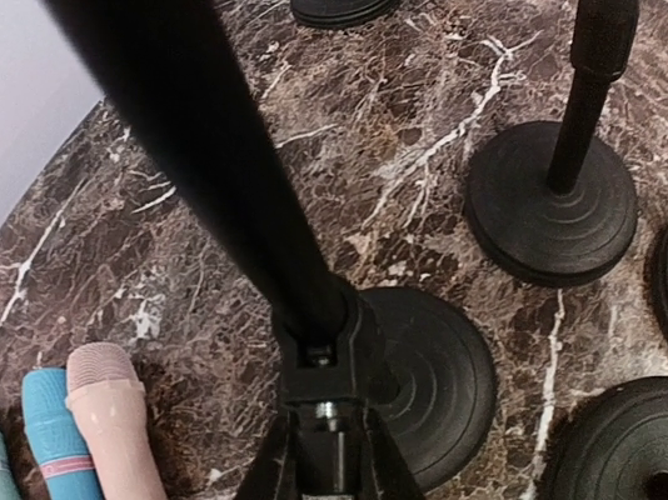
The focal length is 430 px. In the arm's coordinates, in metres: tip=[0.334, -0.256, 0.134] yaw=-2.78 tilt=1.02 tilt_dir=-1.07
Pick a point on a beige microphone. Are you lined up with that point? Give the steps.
Beige microphone: pixel (106, 390)
Spot straight below the gripper: (381, 439)
Offset right in the picture ≈ -0.141 m
Offset up in the picture ≈ 0.019 m
Picture right, in the arm's axes = (cos(yaw), sin(yaw)) = (cos(-2.78), sin(-2.78)) = (-0.935, -0.354)
Picture up, in the arm's axes = (-sin(yaw), cos(yaw)) = (0.354, -0.935)
Move = offset right * picture right + offset up * picture up = -0.141 * (-0.935, -0.354) + 0.019 * (0.354, -0.935) = (0.139, 0.032) m
Target = tip + move = (0.334, -0.256) + (0.139, 0.032) = (0.473, -0.224) m
Length of the move = sqrt(0.139^2 + 0.032^2) = 0.143 m
Lined up (within 0.02 m)? 0.143 >= 0.02, so no
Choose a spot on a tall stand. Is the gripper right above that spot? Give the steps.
Tall stand: pixel (551, 194)
Spot straight below the gripper: (381, 439)
Offset right in the picture ≈ 0.108 m
Offset up in the picture ≈ 0.115 m
Picture right, in the arm's axes = (cos(yaw), sin(yaw)) = (cos(-2.78), sin(-2.78)) = (-0.935, -0.354)
Picture up, in the arm's axes = (-sin(yaw), cos(yaw)) = (0.354, -0.935)
Move = offset right * picture right + offset up * picture up = 0.108 * (-0.935, -0.354) + 0.115 * (0.354, -0.935) = (-0.060, -0.146) m
Target = tip + move = (0.334, -0.256) + (-0.060, -0.146) = (0.274, -0.402) m
Length of the move = sqrt((-0.060)^2 + (-0.146)^2) = 0.158 m
Lined up (within 0.02 m)? 0.158 >= 0.02, so no
